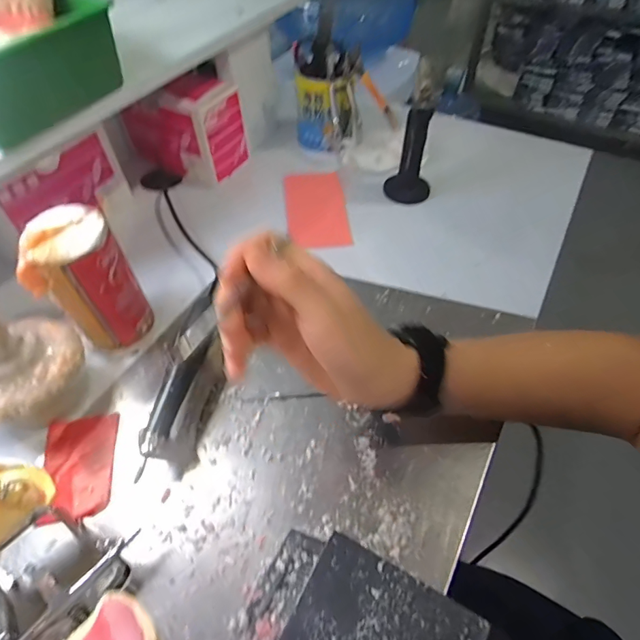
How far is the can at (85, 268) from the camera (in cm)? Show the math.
Edge pixels: (44, 210), (118, 349)
Physical size ≈ 13.7 cm
Size in pixels = sqrt((118 - 44)^2 + (349 - 210)^2) = 157 px
Focal length ≈ 430 px
Depth = focal length * physical size / size in pixels = 430 * 13.7 / 157 = 37.5 cm
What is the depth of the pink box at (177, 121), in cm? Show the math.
Edge pixels: (135, 150), (238, 91)
Physical size ≈ 15.7 cm
Size in pixels = sqrt((238 - 135)^2 + (150 - 91)^2) = 119 px
Depth = focal length * physical size / size in pixels = 430 * 15.7 / 119 = 56.7 cm
